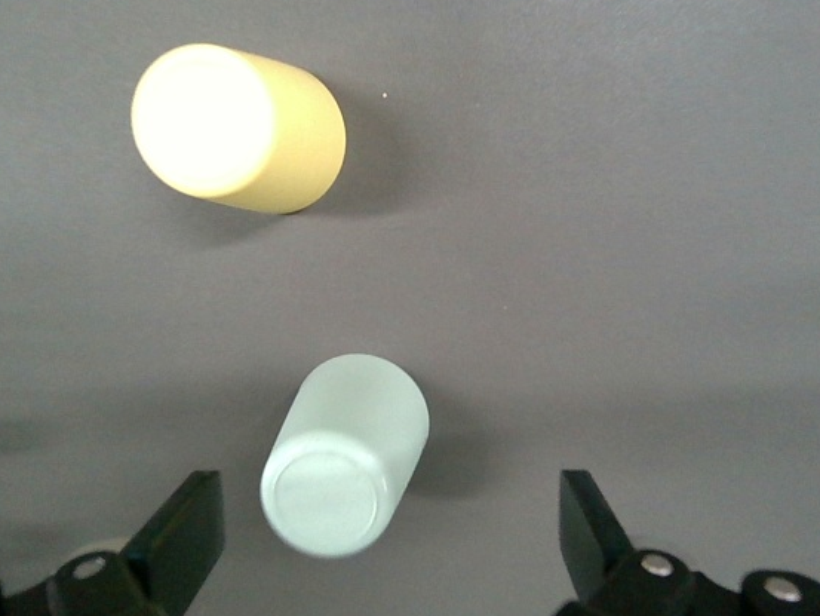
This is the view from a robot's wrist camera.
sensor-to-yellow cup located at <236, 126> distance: 21 cm.
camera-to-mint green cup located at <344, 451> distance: 22 cm.
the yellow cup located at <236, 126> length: 10 cm.
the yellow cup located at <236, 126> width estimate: 6 cm.
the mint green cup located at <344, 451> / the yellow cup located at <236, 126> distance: 13 cm.
